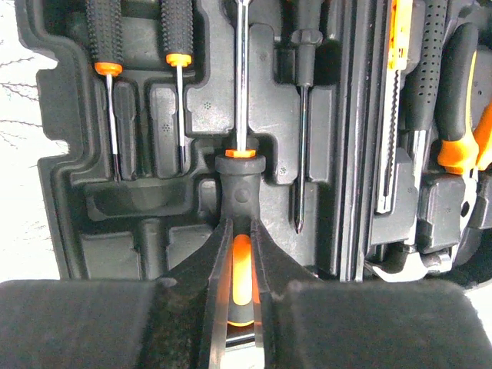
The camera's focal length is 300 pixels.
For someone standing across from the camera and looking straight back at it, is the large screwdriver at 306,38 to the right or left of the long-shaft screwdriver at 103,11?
left
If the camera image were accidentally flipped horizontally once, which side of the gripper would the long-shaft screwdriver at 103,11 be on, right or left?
right
